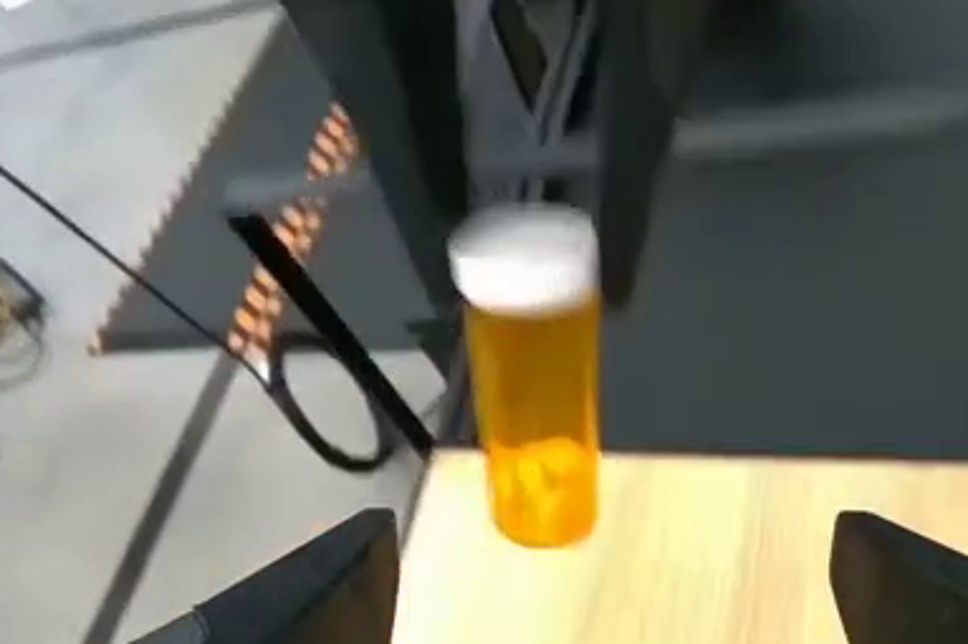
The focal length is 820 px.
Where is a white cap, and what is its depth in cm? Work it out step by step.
Pixel: (521, 246)
Edge pixels: (451, 260), (597, 260)
Span in pixels = 597 - 451 = 146 px
Real span: about 2.5 cm
Depth = focal length * real span / span in pixels = 820 * 2.5 / 146 = 14.0 cm
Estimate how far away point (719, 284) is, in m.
0.38
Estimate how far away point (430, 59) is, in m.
0.14
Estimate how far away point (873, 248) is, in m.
0.36
